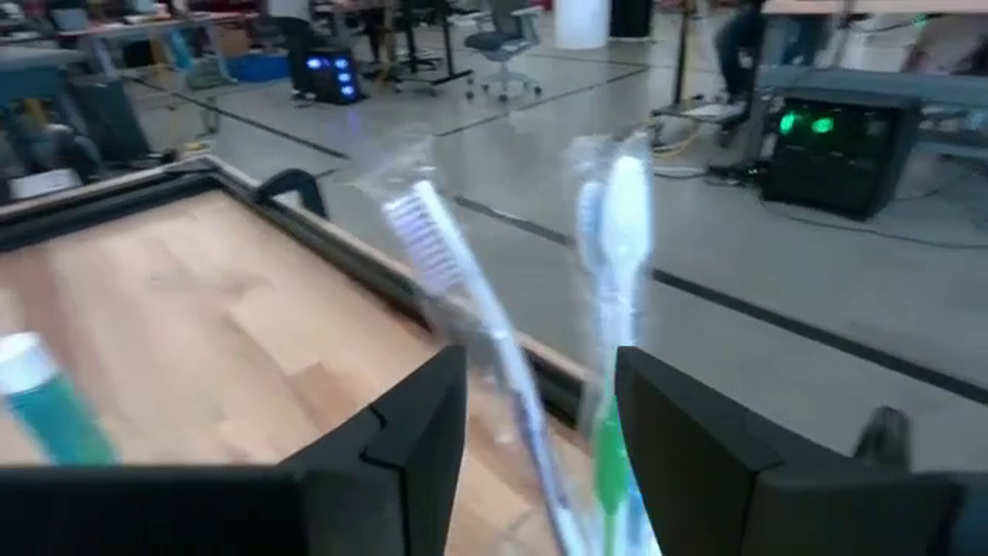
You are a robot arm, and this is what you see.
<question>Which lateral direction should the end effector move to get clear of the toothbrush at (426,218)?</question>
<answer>right</answer>
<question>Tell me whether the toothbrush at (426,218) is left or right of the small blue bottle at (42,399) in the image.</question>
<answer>right</answer>
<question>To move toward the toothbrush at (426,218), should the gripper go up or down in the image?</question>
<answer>up</answer>
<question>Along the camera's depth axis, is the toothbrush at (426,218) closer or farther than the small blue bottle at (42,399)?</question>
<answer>closer</answer>
